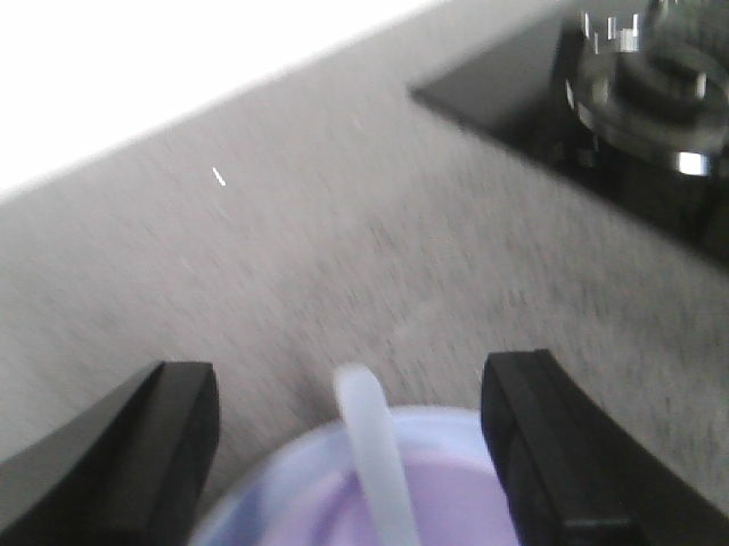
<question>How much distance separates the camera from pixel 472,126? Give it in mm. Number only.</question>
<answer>513</answer>
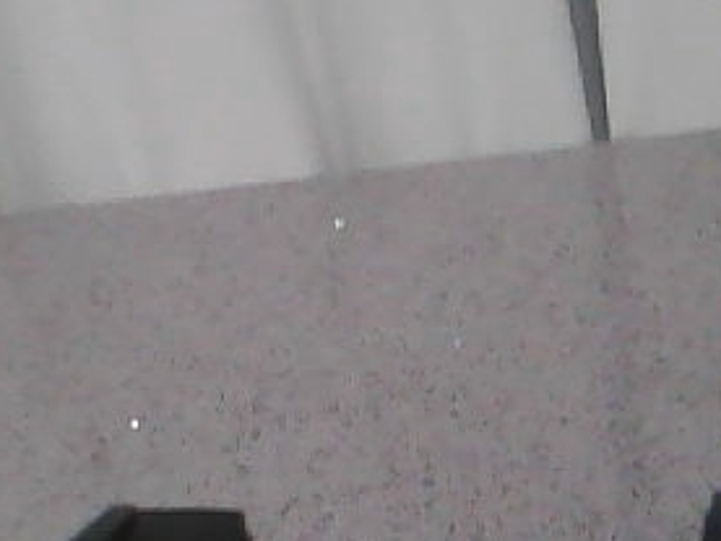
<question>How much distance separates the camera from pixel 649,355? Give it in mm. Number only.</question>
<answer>538</answer>
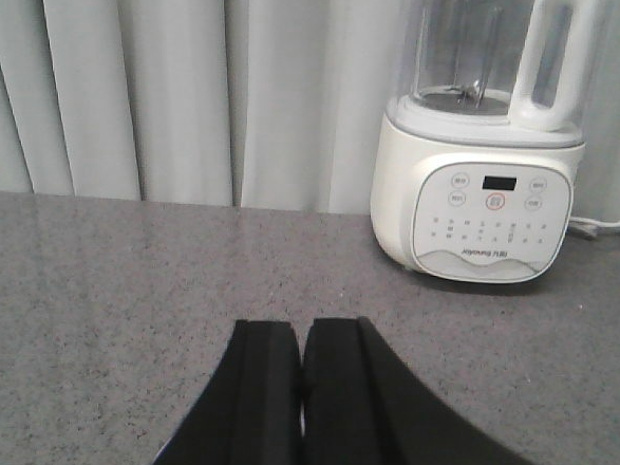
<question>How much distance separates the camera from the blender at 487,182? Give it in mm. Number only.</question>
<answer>503</answer>
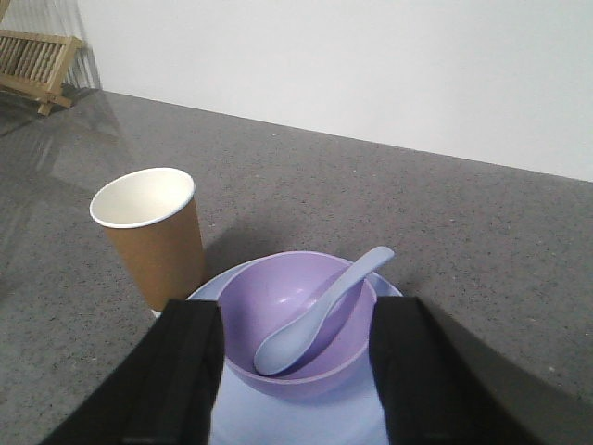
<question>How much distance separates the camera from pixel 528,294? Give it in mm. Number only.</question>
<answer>429</answer>
